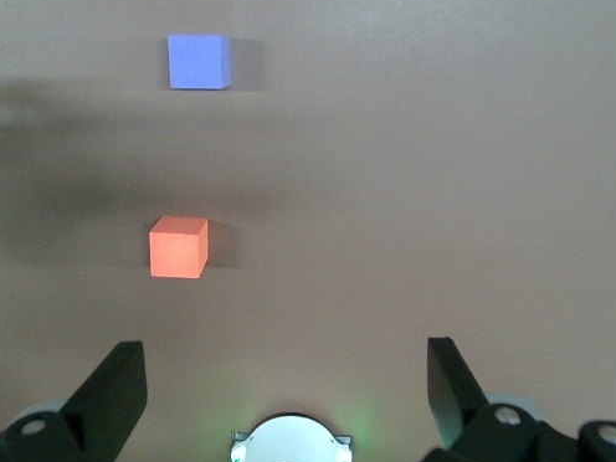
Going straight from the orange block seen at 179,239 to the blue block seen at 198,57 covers 225 millimeters.
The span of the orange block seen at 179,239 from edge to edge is 71 millimeters.
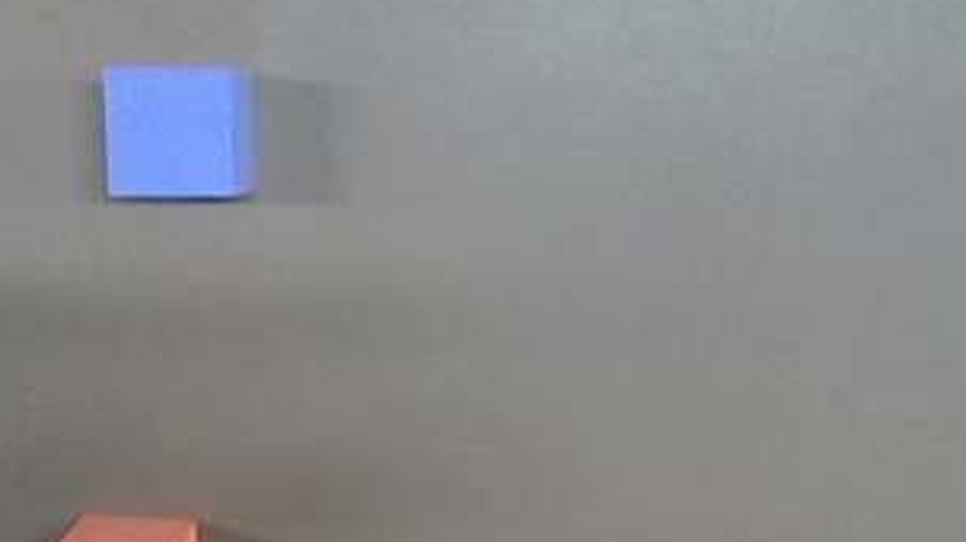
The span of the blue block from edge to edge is 67 millimeters.
